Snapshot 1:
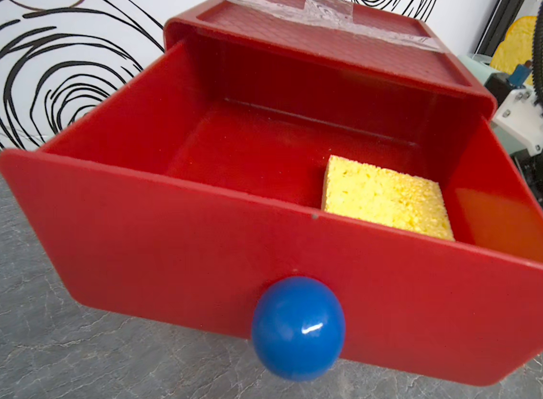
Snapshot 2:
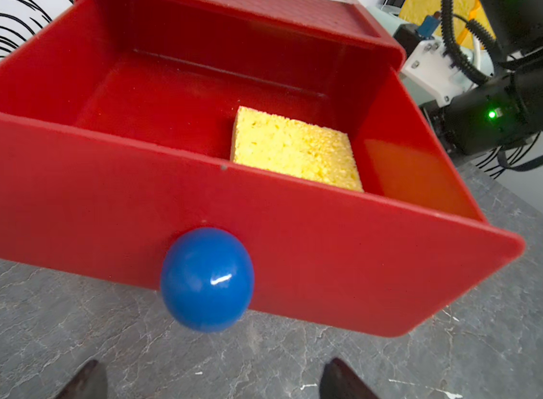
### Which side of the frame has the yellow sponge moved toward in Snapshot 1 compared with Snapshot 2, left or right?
right

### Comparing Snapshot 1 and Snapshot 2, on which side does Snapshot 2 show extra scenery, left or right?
right

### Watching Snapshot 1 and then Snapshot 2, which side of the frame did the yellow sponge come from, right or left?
right

